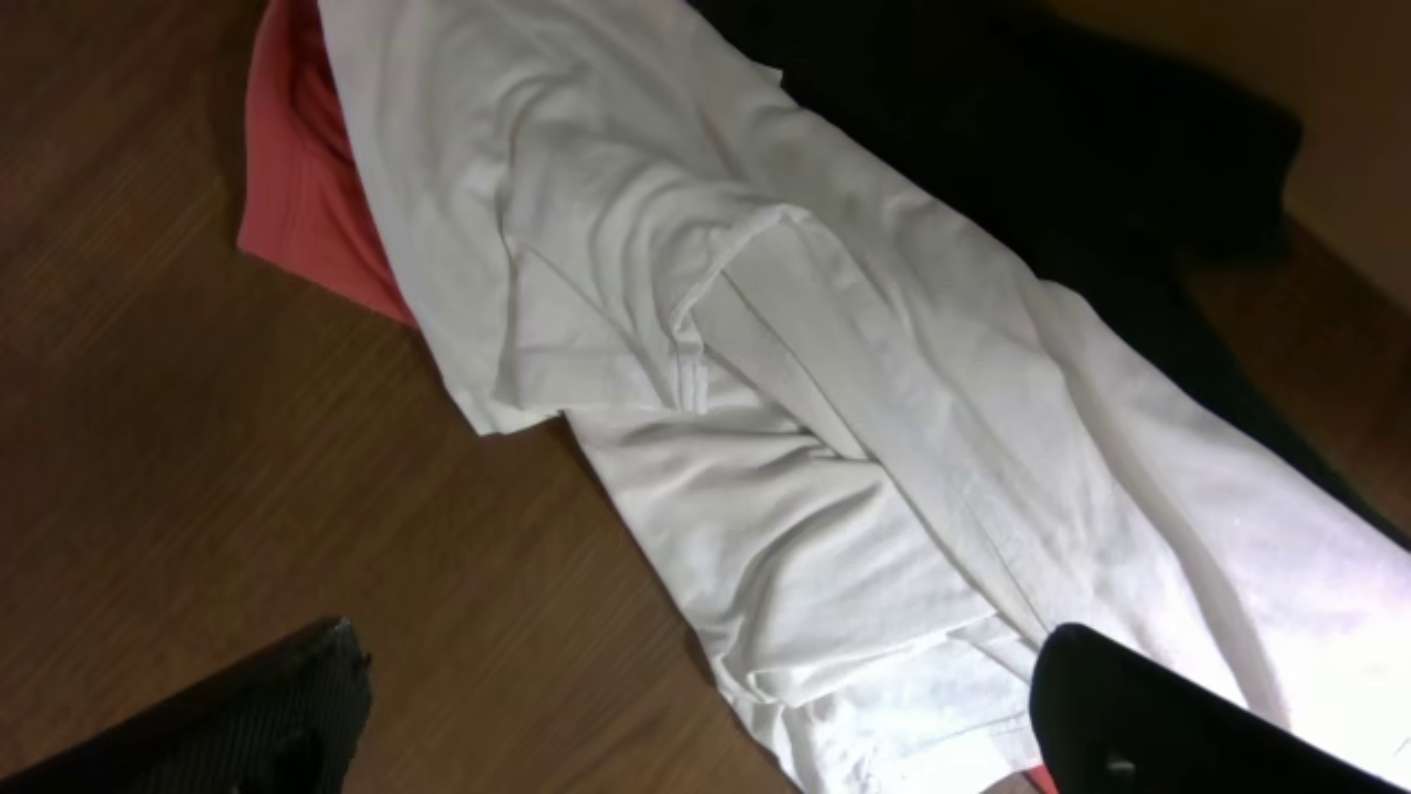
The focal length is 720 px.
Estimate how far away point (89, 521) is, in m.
0.281
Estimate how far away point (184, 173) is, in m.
0.297
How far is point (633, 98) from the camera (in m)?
0.291
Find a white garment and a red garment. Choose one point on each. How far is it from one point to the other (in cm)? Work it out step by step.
White garment: at (918, 477), depth ≈ 27.9 cm
Red garment: at (305, 230), depth ≈ 28.8 cm
Offset in the image plane ≈ 26.4 cm
Depth offset = 28.8 − 27.9 = 0.9 cm
Distance = √(offset in the image plane² + depth offset²) = √(26.4² + 0.9²) = 26.4 cm
